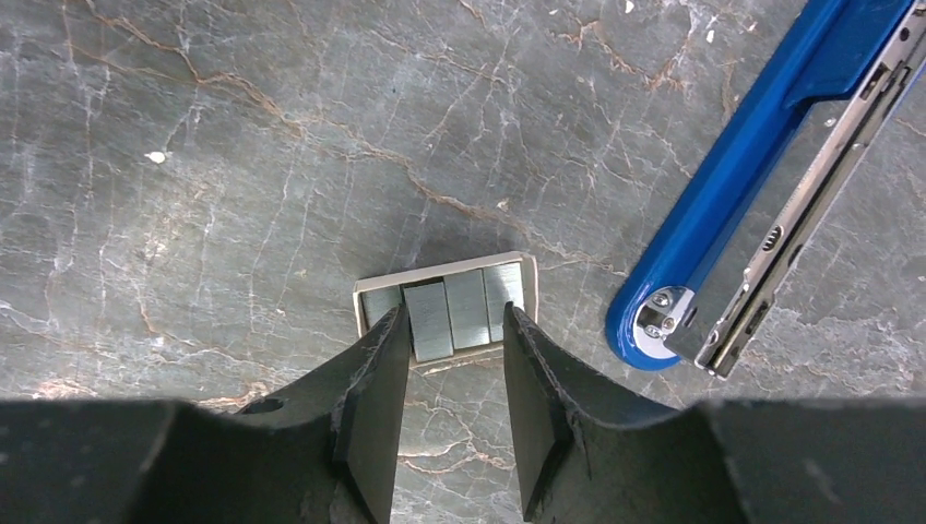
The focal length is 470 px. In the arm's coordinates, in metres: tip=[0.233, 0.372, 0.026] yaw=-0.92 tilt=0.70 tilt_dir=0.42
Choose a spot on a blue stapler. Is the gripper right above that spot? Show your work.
Blue stapler: at (846, 60)
Where the gripper would land: (452, 311)
Error right in the image: about 0.119 m
Error up in the image: about 0.079 m
Image right, in the arm's axes = (cos(yaw), sin(yaw)) = (cos(-0.92), sin(-0.92)) = (0.606, -0.796)
Image up, in the arm's axes = (-sin(yaw), cos(yaw)) = (0.796, 0.606)
Move = error right * image right + error up * image up = 0.119 * (0.606, -0.796) + 0.079 * (0.796, 0.606) = (0.135, -0.047) m
Goal = tip + move = (0.233, 0.372) + (0.135, -0.047) = (0.368, 0.325) m
Length of the move = sqrt(0.135^2 + (-0.047)^2) = 0.143 m
Lined up (within 0.02 m)? 0.143 >= 0.02, so no
